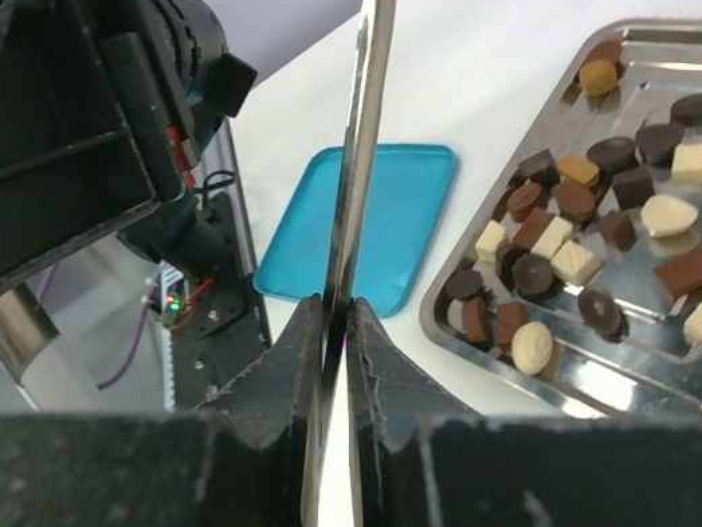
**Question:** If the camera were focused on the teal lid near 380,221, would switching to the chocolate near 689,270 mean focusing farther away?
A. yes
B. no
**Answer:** B.

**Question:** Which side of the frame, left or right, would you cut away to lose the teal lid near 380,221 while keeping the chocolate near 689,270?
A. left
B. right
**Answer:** A.

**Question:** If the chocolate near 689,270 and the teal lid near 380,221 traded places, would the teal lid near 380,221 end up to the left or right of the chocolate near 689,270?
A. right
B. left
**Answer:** A.

